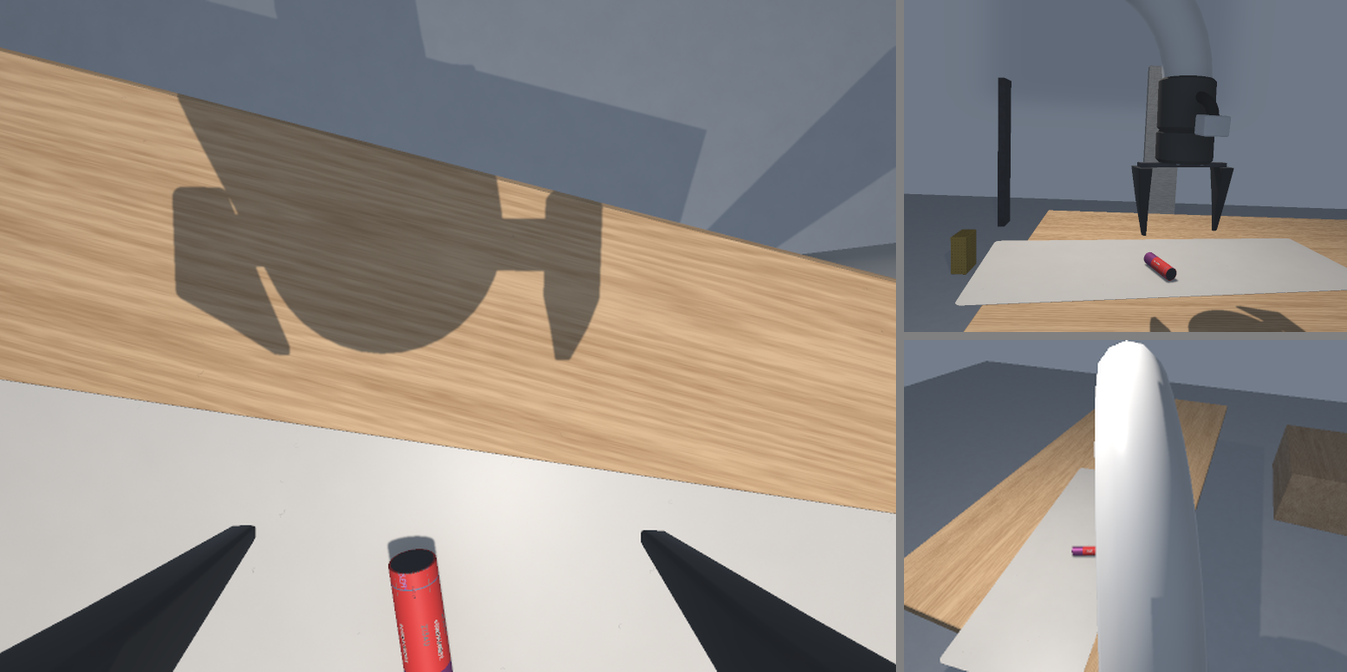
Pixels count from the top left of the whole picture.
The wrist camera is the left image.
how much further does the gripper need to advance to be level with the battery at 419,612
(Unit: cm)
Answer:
7.3 cm.
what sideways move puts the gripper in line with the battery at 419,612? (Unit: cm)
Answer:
1.2 cm left.
